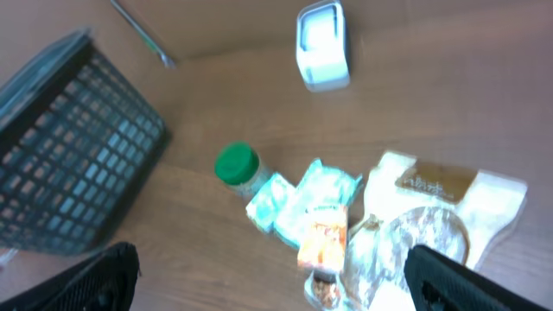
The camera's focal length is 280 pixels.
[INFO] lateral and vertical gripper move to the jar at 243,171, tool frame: Left: 46 millimeters, down: 116 millimeters.
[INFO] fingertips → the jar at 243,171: 306 millimeters.
